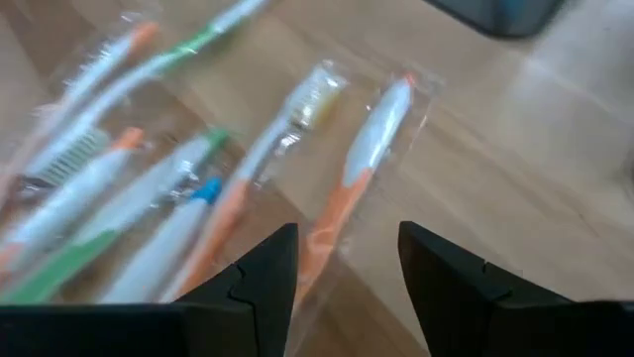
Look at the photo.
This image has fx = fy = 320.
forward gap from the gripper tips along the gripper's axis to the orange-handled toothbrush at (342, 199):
2.4 centimetres
